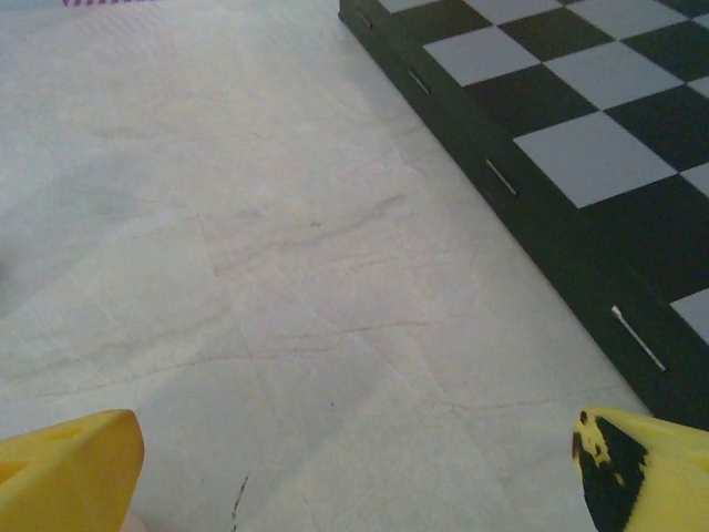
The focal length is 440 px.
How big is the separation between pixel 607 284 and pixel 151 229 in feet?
0.640

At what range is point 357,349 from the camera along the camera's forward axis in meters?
0.165

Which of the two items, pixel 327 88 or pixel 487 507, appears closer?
pixel 487 507

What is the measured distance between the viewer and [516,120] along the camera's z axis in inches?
6.81

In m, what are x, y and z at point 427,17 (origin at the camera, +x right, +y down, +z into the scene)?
(0.041, -0.132, 0.229)

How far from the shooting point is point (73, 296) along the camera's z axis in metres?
0.191

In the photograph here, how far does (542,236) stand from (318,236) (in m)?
0.094

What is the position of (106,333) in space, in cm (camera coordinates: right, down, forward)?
(-10.0, 2.7, 17.9)

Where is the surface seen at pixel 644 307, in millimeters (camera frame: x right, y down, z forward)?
(86, 12, 126)

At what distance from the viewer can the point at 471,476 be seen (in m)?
0.136

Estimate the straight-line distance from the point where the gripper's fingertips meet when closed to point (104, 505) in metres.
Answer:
0.050

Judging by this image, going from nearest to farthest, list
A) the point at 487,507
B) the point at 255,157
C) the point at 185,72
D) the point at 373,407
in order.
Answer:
the point at 487,507, the point at 373,407, the point at 255,157, the point at 185,72

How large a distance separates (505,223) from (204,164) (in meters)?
0.159

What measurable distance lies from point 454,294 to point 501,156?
0.191 ft

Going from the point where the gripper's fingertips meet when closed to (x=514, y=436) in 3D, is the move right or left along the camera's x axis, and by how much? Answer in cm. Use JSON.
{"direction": "right", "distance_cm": 5.3}

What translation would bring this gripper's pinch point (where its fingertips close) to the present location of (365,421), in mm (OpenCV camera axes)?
(4, 18, 56)

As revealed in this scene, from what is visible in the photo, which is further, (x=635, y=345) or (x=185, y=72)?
(x=185, y=72)

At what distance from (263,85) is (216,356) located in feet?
0.613

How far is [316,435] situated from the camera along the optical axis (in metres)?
0.148

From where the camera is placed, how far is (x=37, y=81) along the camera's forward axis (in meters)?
0.307

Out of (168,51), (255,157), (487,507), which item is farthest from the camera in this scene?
(168,51)

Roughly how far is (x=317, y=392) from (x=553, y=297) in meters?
0.099

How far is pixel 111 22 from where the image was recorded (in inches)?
13.96

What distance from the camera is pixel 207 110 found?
267 mm

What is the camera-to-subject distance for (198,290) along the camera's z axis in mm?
187

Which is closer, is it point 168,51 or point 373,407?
point 373,407

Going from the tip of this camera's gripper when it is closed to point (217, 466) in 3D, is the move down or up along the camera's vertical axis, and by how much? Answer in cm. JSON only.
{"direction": "down", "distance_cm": 3.1}
